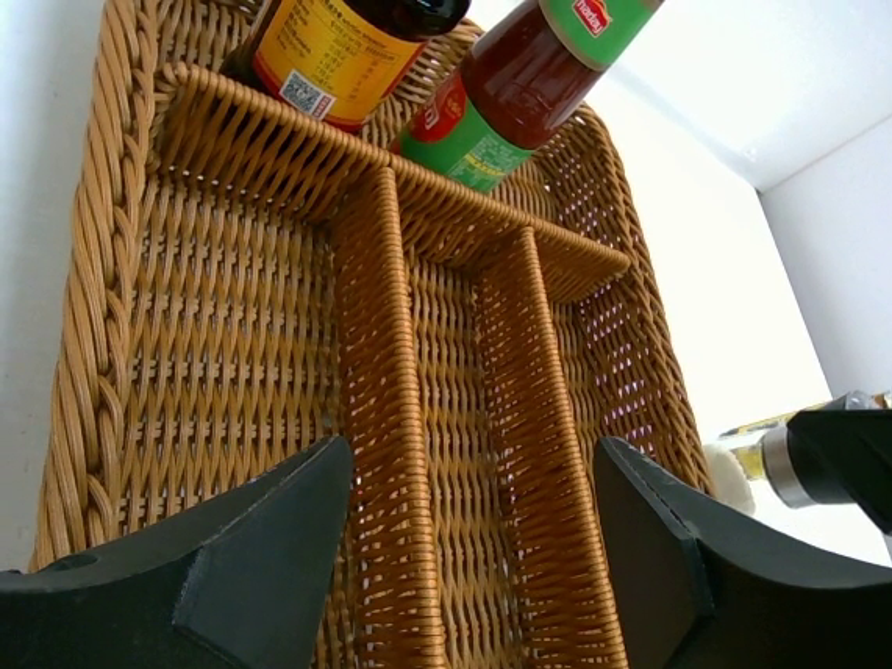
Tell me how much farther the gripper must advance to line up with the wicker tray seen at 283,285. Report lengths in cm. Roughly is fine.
The wicker tray seen at 283,285: 12 cm.
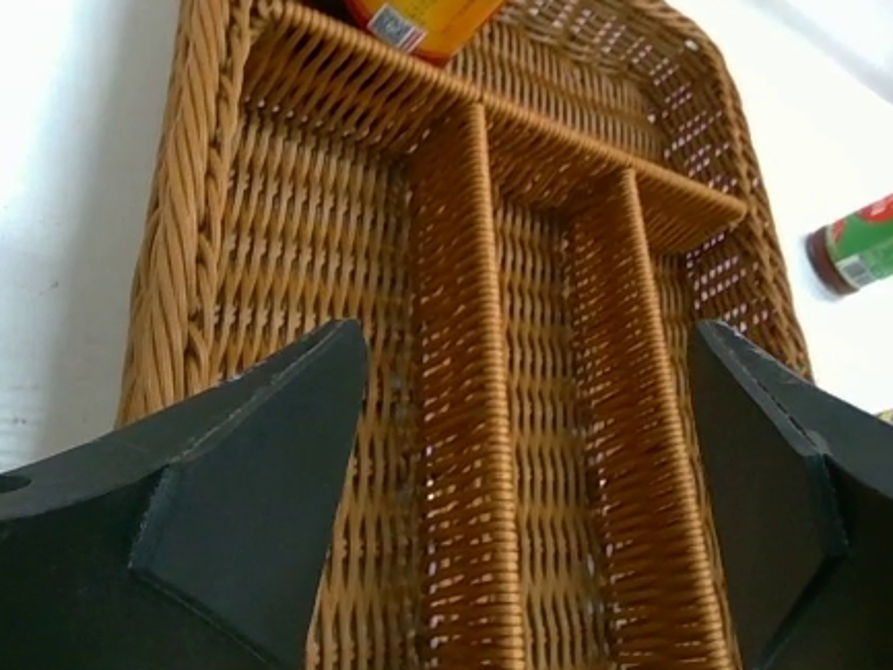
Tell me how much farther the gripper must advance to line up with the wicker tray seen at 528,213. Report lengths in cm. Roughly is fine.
The wicker tray seen at 528,213: 18 cm.
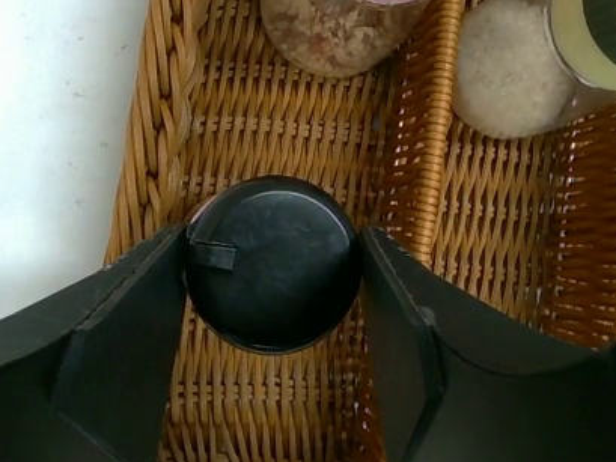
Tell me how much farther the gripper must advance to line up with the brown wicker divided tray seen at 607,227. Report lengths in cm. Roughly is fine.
The brown wicker divided tray seen at 607,227: 5 cm.
